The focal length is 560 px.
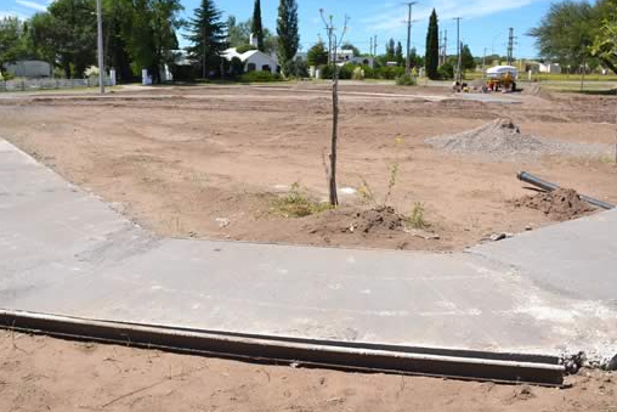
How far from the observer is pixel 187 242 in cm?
602

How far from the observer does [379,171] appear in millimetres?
12229

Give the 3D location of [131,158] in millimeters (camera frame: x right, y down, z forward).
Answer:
(-4214, -1131, 13227)

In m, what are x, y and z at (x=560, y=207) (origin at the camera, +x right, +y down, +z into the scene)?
(3.69, 0.02, 8.21)

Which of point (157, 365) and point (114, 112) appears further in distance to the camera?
point (114, 112)

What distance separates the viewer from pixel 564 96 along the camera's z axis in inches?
1569

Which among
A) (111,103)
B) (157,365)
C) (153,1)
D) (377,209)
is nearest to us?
(157,365)

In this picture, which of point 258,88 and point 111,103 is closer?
point 111,103

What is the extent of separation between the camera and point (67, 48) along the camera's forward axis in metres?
67.6

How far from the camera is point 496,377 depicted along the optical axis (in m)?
3.64

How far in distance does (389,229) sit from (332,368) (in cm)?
307

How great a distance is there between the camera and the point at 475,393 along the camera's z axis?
354 centimetres

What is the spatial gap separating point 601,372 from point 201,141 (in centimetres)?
1480

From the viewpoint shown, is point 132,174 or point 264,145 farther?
point 264,145

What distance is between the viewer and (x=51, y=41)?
67.2 meters

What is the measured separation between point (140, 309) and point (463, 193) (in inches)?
277

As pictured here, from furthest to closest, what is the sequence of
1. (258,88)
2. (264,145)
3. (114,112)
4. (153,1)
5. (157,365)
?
(153,1) > (258,88) > (114,112) > (264,145) > (157,365)

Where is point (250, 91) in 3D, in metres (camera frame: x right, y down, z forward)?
(-4.82, -9.54, 46.29)

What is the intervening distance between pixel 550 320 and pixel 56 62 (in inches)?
3209

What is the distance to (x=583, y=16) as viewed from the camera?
43.5 metres

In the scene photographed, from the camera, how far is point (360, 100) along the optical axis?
112 ft

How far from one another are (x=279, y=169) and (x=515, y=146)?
681 cm

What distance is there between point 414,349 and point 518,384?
673mm
